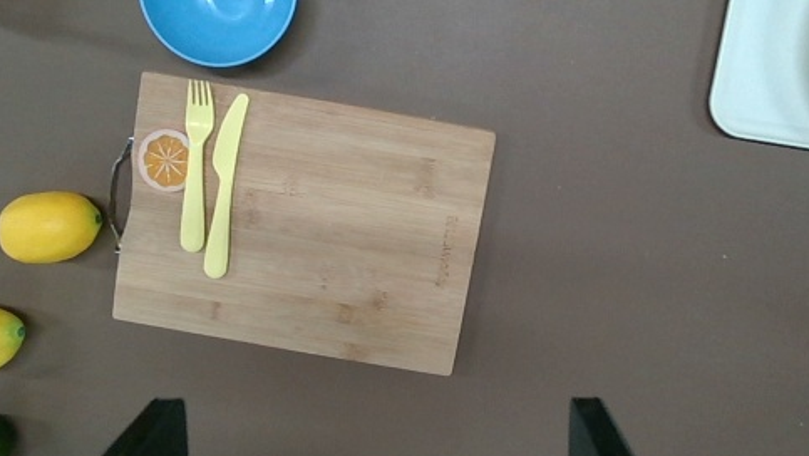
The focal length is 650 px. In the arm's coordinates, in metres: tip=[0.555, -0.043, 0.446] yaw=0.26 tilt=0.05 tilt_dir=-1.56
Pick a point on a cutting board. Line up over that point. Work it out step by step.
Cutting board: pixel (357, 202)
Going straight down, the gripper lands at: (416, 166)
Error right in the picture ≈ -0.055 m
Error up in the picture ≈ -0.032 m
Picture right, in the arm's axes = (cos(yaw), sin(yaw)) = (cos(0.26), sin(0.26)) = (0.966, 0.257)
Picture up, in the arm's axes = (-sin(yaw), cos(yaw)) = (-0.257, 0.966)
Move = error right * picture right + error up * picture up = -0.055 * (0.966, 0.257) + (-0.032) * (-0.257, 0.966) = (-0.045, -0.045) m
New position = tip + move = (0.555, -0.043) + (-0.045, -0.045) = (0.510, -0.088) m
Distance to move = sqrt((-0.045)^2 + (-0.045)^2) = 0.064 m
Lined up already (within 0.02 m)? 0.064 >= 0.02, so no
